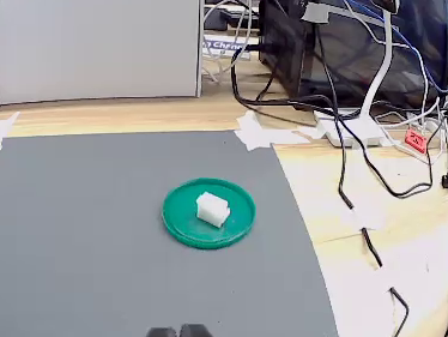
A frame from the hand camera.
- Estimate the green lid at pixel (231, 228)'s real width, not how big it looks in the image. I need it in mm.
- 87 mm
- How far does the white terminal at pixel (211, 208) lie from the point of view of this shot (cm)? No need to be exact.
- 30 cm
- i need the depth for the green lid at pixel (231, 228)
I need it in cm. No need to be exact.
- 29 cm
